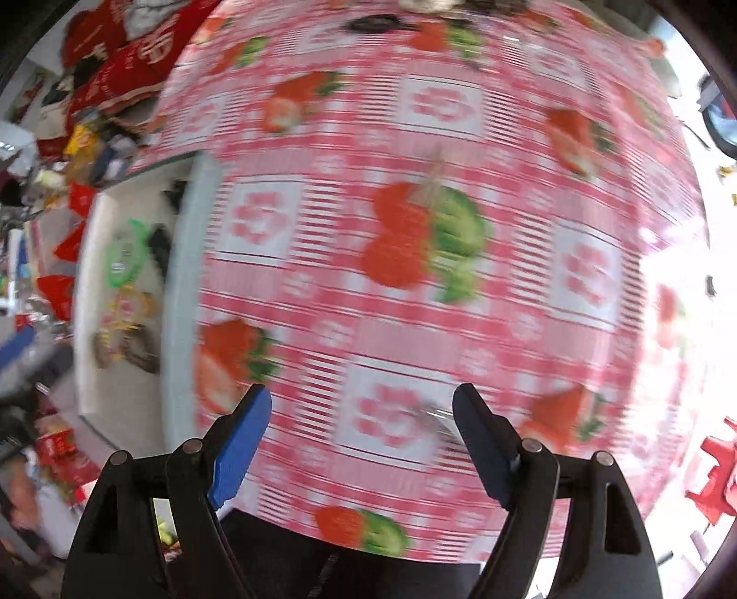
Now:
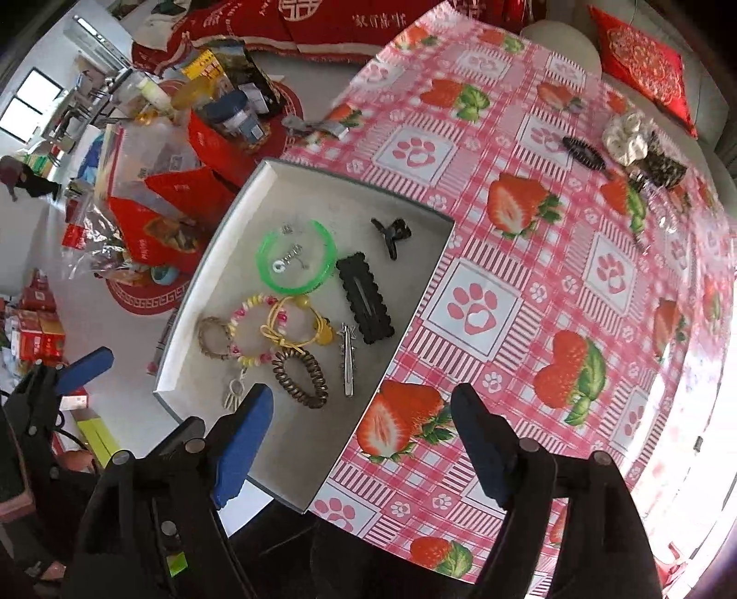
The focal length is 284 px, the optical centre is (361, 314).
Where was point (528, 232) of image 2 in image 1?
[307, 117]
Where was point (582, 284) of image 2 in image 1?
[394, 129]
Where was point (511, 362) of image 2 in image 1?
[315, 252]
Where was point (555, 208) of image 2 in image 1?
[339, 82]
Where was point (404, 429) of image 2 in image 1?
[230, 374]
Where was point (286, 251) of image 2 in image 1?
[121, 253]
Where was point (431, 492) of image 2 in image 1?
[295, 446]
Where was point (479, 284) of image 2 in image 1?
[258, 191]
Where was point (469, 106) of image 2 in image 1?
[248, 54]
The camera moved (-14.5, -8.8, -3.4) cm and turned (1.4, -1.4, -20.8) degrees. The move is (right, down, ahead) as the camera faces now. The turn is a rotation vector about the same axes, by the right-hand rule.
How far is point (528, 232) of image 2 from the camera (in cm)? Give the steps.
Same point in image 1: (307, 117)
Lens distortion: too large to triangulate
Estimated depth ≈ 23.6 cm
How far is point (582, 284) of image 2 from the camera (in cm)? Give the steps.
Same point in image 1: (394, 129)
Lens distortion: too large to triangulate
Estimated depth ≈ 22.0 cm
